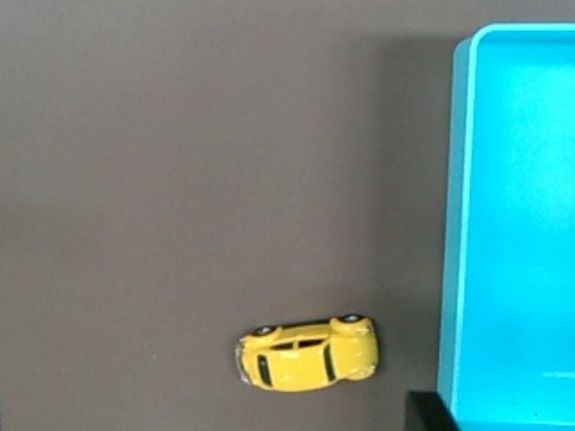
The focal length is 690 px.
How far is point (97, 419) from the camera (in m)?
0.581
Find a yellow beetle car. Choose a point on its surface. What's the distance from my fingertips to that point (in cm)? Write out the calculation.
Where the fingertips would meet: at (208, 406), depth ≈ 16.4 cm
Yellow beetle car: at (311, 356), depth ≈ 51.8 cm
Forward = object depth − fingertip depth = 51.8 − 16.4 = 35.4 cm
Right of the fingertips ≈ 5.4 cm
Down from the fingertips ≈ 9.1 cm
Total distance = √(forward² + right² + down²) = √(35.4² + 5.4² + 9.1²) = 36.9 cm
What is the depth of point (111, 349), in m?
0.569
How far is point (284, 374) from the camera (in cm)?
52.2
